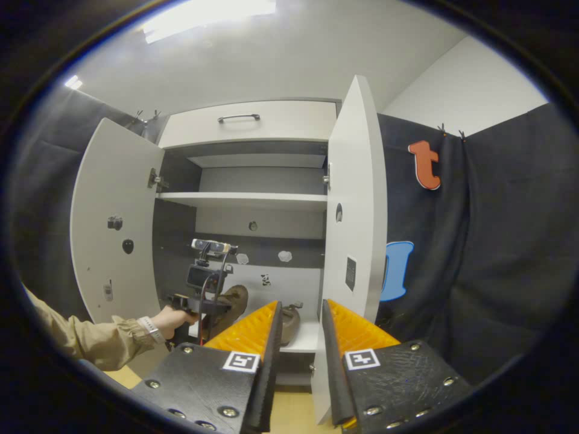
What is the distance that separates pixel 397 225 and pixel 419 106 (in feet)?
5.017

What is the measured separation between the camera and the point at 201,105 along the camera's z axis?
1.521 ft

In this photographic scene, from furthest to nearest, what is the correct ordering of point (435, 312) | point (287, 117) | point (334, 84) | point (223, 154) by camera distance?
point (334, 84) → point (435, 312) → point (223, 154) → point (287, 117)

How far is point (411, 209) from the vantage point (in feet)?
2.297

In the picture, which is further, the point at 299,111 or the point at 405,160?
the point at 405,160

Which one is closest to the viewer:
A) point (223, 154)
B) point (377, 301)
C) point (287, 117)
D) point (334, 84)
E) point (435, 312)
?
point (377, 301)

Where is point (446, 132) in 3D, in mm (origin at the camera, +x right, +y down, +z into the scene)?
(997, -635, 821)

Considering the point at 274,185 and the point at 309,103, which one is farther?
the point at 274,185

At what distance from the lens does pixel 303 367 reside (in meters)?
0.492

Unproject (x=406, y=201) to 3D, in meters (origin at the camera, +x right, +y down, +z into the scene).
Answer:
(0.488, -0.079, 0.704)

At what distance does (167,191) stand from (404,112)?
7.069 ft

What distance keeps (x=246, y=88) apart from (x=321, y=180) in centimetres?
163.0

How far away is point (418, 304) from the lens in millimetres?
661

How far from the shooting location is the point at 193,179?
0.669 meters

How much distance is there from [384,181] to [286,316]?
21.85 inches

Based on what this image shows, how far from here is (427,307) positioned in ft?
2.157

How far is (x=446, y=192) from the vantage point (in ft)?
2.280

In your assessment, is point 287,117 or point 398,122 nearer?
point 287,117

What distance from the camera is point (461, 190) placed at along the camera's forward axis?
26.92 inches

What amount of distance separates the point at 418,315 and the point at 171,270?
42.04 inches

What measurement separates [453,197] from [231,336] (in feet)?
3.434

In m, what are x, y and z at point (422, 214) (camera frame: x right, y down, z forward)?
(0.575, -0.014, 0.697)

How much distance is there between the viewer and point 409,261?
0.681 m
